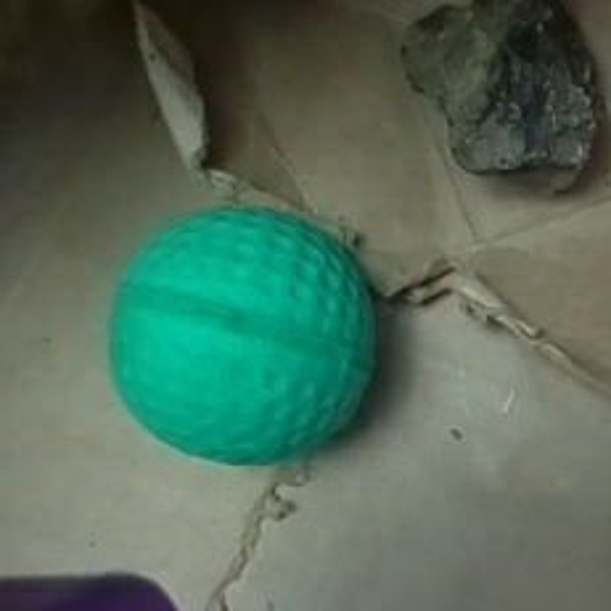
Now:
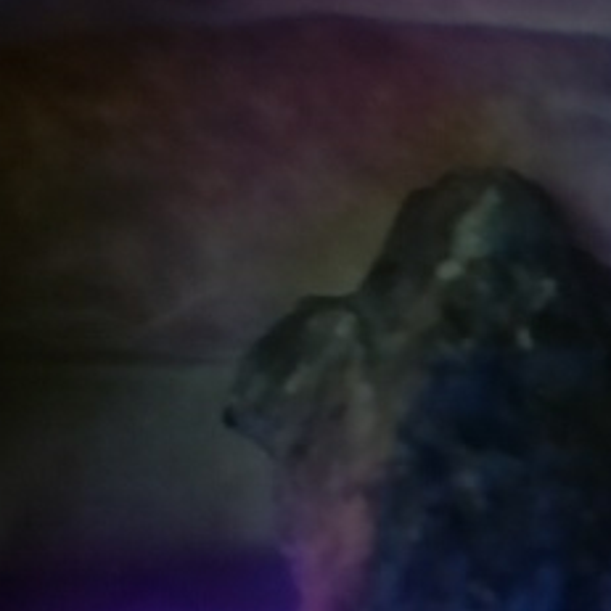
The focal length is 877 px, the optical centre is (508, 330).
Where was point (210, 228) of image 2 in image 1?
out of view
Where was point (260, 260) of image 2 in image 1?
out of view
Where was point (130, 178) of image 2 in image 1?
out of view
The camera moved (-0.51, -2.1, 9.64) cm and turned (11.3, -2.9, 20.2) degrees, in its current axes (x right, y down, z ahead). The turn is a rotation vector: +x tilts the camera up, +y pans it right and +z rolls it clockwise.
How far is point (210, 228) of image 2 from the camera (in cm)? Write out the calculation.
In image 1: out of view, so can't triangulate
Depth by eye ≈ 7.1 cm
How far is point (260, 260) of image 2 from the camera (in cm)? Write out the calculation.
In image 1: out of view, so can't triangulate
Depth by eye ≈ 7.2 cm
